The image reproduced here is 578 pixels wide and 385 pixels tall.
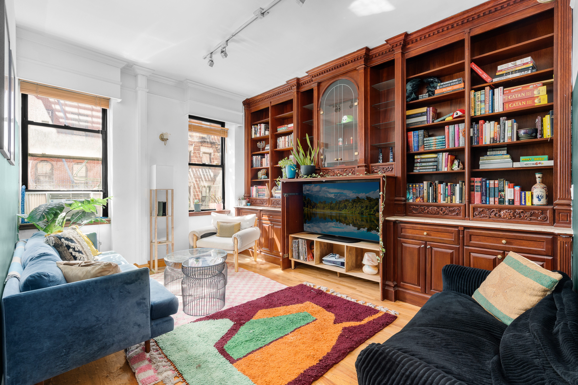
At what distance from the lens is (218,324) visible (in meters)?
2.42

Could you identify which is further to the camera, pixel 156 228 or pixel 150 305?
pixel 156 228

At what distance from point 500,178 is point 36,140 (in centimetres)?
534

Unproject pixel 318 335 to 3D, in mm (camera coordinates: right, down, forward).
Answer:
(241, 1172, 2242)

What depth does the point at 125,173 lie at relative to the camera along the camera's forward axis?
3879 mm

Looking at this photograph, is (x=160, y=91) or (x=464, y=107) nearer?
(x=464, y=107)

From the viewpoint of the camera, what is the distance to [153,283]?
2.34 metres

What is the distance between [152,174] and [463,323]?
4.08 metres

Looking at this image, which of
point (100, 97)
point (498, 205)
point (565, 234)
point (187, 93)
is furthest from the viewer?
point (187, 93)

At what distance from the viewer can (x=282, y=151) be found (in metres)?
4.93

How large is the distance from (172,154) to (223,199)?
137cm

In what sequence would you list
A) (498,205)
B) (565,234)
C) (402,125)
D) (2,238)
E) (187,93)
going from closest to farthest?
(2,238)
(565,234)
(498,205)
(402,125)
(187,93)

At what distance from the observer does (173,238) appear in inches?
169

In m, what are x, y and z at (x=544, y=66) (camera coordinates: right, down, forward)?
(2.38, -1.17, 2.54)

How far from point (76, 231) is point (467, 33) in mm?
4491

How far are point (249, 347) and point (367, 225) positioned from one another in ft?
6.67

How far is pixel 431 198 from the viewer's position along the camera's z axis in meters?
3.00

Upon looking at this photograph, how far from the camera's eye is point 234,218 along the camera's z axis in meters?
4.49

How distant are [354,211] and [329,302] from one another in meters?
1.23

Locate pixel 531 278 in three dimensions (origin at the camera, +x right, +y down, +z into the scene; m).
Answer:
(1.33, 0.47, 1.50)

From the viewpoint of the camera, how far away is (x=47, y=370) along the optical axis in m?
1.49

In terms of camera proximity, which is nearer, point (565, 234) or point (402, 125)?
point (565, 234)

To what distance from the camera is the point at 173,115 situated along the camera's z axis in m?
4.39
